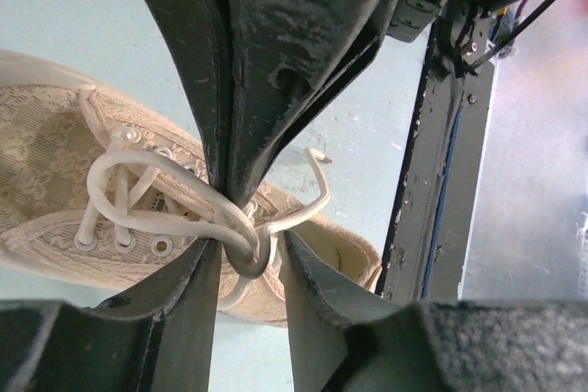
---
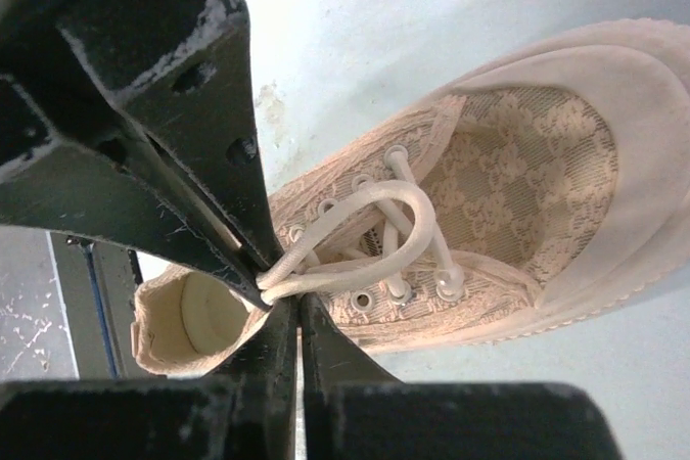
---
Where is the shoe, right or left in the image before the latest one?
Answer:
left
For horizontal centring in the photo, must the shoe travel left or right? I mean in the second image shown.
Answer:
left
